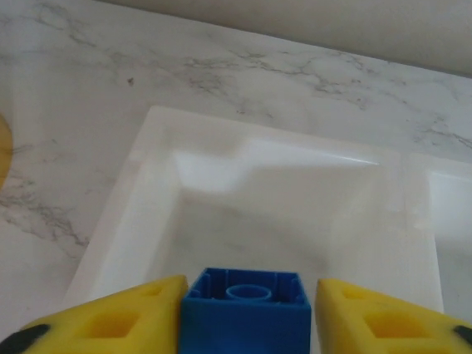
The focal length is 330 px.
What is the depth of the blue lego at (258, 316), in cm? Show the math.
Real size: about 3.1 cm
Opposite edges: (180, 316), (311, 316)
Size in pixels = 311 - 180 = 131 px
Distance from the camera = focal length * real size / size in pixels = 330 * 3.1 / 131 = 7.8 cm
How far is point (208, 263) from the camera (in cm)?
19.5
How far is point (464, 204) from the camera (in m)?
0.158
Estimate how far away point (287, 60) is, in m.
0.293
